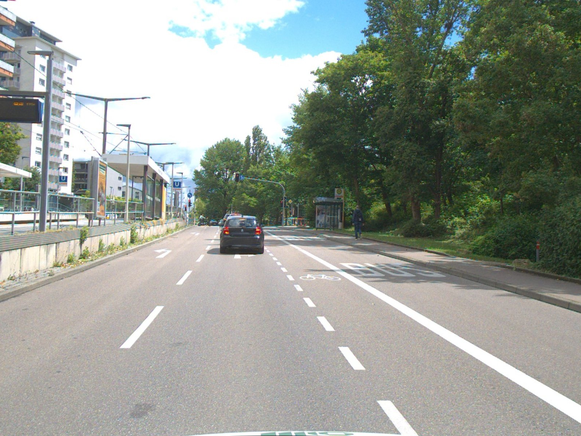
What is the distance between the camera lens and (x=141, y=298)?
34.4 ft

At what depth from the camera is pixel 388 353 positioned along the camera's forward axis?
660 centimetres

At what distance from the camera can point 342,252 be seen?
80.4 ft

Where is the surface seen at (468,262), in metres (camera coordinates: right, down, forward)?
(5.63, 1.32, 18.68)

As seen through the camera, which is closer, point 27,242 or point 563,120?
point 27,242

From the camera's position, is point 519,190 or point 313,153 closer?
point 519,190

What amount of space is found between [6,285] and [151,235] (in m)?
20.3

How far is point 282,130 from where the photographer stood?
60.0 m

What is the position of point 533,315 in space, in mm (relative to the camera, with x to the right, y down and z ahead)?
(3793, 1453, 9253)

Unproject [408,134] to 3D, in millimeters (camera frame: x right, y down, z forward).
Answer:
(6817, -4630, 34118)

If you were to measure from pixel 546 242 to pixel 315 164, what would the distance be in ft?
113

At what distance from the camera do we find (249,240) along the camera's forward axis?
21.5 metres

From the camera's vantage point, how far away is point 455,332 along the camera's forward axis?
7.83 m

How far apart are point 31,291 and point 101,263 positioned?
19.6 feet

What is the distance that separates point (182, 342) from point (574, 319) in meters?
5.91

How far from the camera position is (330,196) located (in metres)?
59.8

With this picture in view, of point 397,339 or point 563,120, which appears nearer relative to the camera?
point 397,339

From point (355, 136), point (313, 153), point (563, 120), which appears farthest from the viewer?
point (313, 153)

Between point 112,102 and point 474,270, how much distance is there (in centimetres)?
3623

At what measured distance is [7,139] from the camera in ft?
171

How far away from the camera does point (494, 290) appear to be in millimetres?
12386

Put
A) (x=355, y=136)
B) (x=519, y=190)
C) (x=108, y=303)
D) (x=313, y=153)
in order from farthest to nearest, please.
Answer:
(x=313, y=153) → (x=355, y=136) → (x=519, y=190) → (x=108, y=303)

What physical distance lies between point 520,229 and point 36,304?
741 inches
